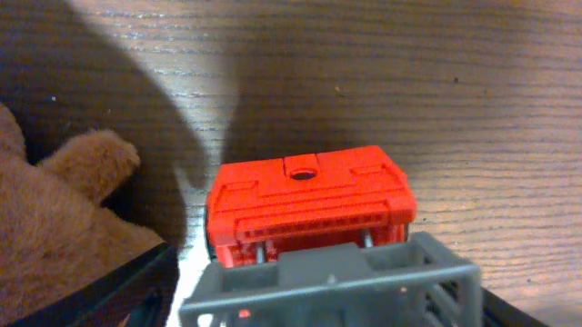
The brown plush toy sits 6.3 cm from the gripper's fingertips.
